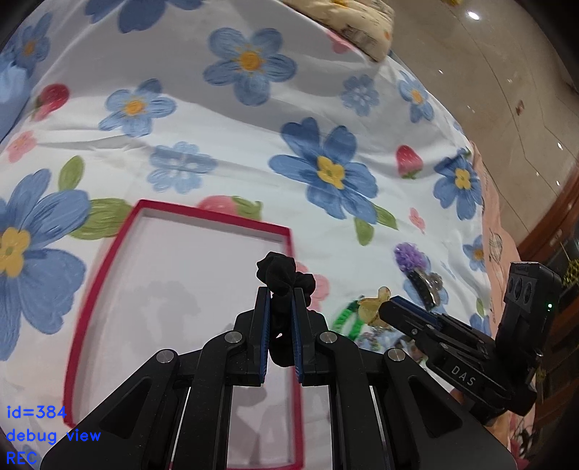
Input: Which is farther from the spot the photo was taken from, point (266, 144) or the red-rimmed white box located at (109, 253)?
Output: Point (266, 144)
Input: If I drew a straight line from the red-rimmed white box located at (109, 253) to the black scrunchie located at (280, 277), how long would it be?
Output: 7.8 inches
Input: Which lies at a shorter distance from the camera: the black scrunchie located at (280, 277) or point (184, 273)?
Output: The black scrunchie located at (280, 277)
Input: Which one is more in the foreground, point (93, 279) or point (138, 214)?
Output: Point (93, 279)
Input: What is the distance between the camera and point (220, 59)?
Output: 11.7 inches
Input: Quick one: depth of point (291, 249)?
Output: 11.2 inches
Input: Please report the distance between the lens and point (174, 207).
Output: 10.7 inches
